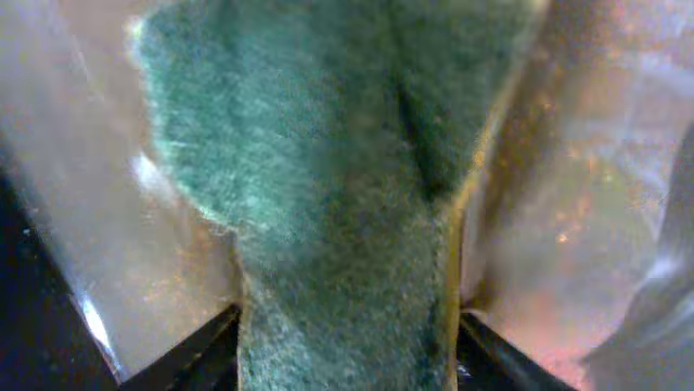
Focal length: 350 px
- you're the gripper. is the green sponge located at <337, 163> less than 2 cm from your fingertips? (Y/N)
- N.
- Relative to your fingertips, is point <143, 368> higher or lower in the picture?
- Lower.
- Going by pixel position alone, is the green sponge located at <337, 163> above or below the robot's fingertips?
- Above.
